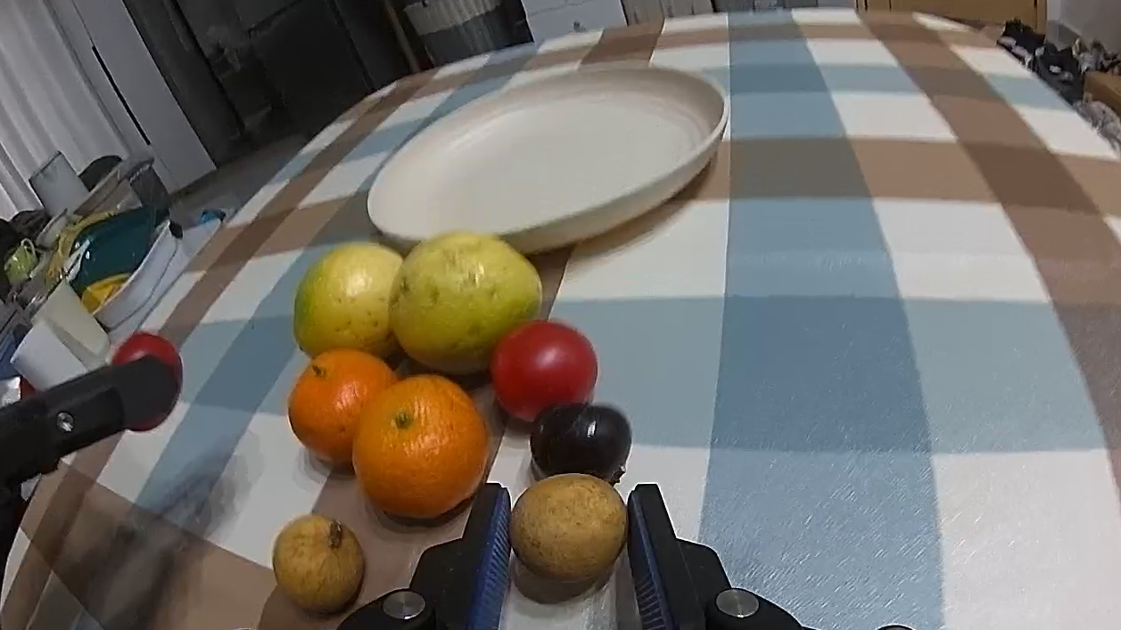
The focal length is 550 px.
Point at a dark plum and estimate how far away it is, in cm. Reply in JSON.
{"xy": [581, 440], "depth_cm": 14.1}
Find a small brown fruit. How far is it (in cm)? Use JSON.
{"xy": [567, 529], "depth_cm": 11.5}
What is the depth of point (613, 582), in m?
0.13
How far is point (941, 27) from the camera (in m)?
0.35
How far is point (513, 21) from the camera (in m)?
1.89
